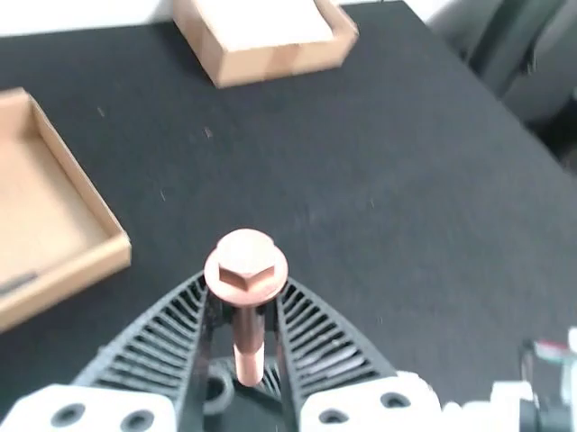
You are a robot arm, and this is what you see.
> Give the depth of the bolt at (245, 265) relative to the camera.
Relative to the camera, the bolt at (245, 265) sits at a depth of 0.102 metres.
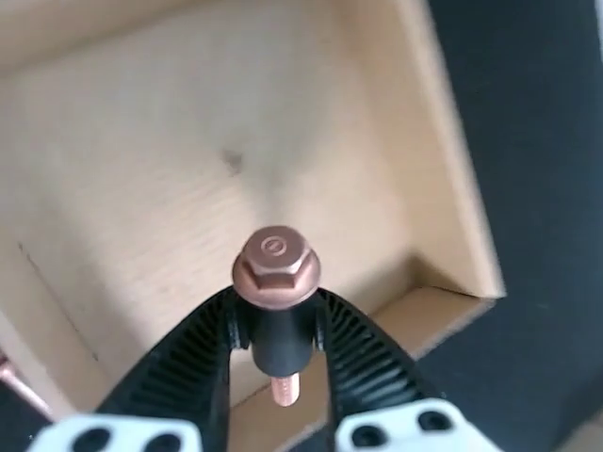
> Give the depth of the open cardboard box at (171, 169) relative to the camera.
Relative to the camera, the open cardboard box at (171, 169) sits at a depth of 0.169 metres.
